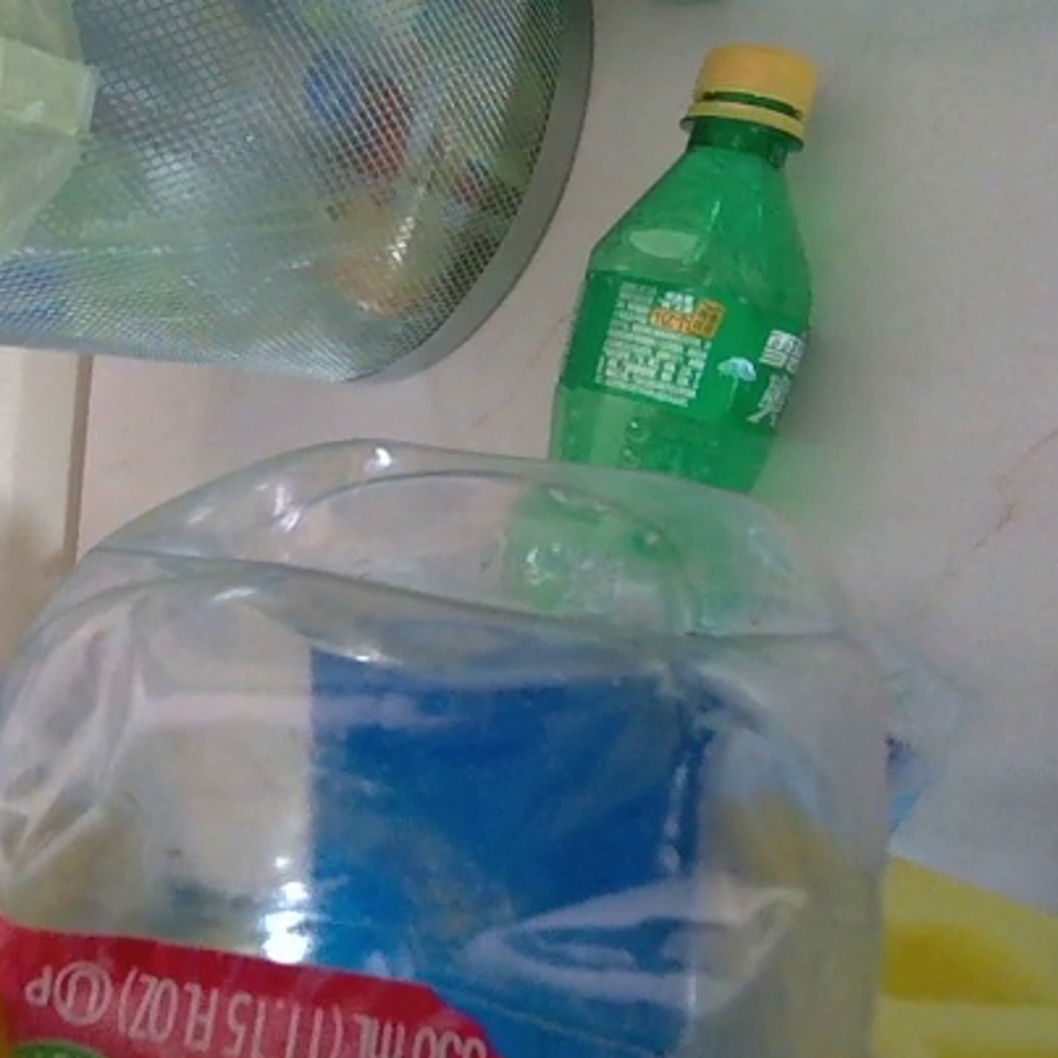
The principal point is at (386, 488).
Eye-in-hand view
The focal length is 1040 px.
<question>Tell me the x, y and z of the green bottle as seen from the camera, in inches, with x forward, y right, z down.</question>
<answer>(10.0, 3.0, -1.6)</answer>
